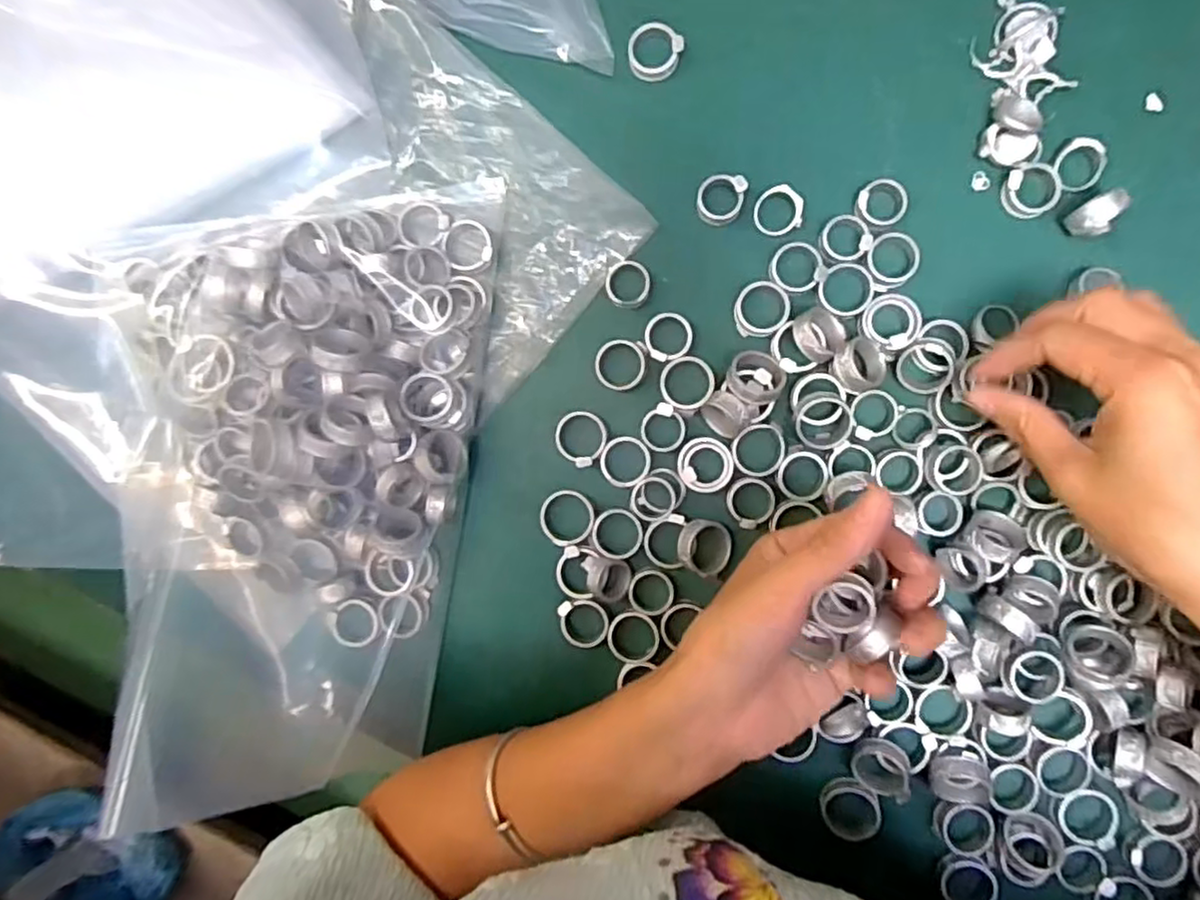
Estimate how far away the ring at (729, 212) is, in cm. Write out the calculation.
Endpoints: (695, 200), (744, 200)
Physical size ≈ 2.4 cm
Size in pixels = 744 − 695 = 49 px
Focal length ≈ 680 px
Distance = focal length × physical size ÷ size in pixels = 680 × 2.4 ÷ 49 = 33.3 cm
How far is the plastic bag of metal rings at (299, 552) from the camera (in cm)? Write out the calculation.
Endpoints: (311, 212), (291, 796)
Physical size ≈ 28.5 cm
Size in pixels = √((311 − 291)² + (796 − 212)²) = 584 px
Distance = focal length × physical size ÷ size in pixels = 680 × 28.5 ÷ 584 = 33.2 cm
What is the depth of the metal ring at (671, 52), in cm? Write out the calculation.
Endpoints: (654, 21), (654, 83)
Physical size ≈ 3.0 cm
Size in pixels = 83 − 21 = 62 px
Distance = focal length × physical size ÷ size in pixels = 680 × 3.0 ÷ 62 = 32.9 cm
